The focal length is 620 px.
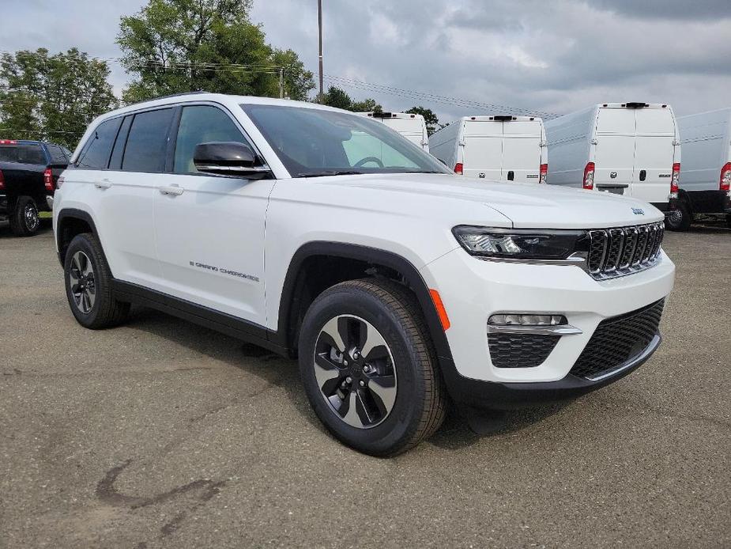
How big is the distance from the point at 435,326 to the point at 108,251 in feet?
9.81

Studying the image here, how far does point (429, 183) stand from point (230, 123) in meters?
1.27

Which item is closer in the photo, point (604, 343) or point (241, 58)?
point (604, 343)

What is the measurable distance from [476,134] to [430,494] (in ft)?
36.3

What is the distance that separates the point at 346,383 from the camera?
2912 millimetres

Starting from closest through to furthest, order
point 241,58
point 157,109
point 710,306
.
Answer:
point 157,109 < point 710,306 < point 241,58

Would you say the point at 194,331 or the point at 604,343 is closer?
the point at 604,343

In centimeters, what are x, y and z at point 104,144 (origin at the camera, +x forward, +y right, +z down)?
(477, -202, -101)

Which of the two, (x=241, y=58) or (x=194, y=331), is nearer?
(x=194, y=331)

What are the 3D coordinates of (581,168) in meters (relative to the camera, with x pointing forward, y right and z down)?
(12.77, 4.47, -2.20)

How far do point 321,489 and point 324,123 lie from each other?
2.22 meters

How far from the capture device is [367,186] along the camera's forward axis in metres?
2.94

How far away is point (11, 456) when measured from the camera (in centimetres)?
281

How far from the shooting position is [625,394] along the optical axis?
11.9ft

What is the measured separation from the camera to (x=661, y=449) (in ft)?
9.64

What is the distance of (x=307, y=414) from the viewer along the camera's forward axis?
131 inches

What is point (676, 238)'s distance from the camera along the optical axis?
12469mm

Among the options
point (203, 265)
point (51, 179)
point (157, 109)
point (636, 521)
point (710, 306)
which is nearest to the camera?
point (636, 521)

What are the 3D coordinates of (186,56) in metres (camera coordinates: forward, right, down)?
(45.38, -13.17, -16.05)

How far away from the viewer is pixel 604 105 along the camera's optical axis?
1213 centimetres

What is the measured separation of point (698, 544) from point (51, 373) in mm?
3639

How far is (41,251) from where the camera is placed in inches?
396

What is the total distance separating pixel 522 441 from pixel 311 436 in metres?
1.04
